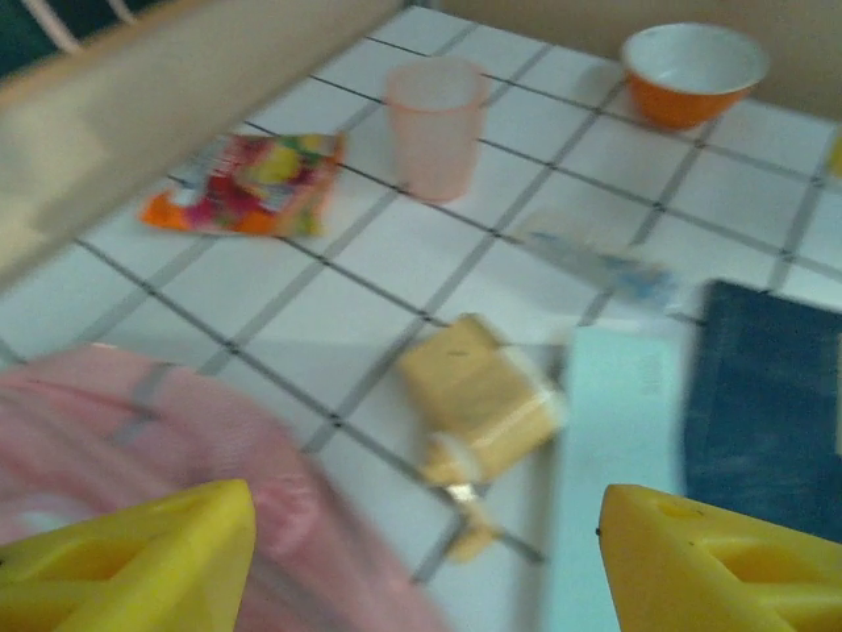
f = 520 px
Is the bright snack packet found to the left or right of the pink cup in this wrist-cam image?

left

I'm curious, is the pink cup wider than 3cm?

yes

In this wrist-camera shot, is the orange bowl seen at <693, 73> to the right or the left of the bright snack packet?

right

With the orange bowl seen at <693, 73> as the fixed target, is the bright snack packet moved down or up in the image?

up

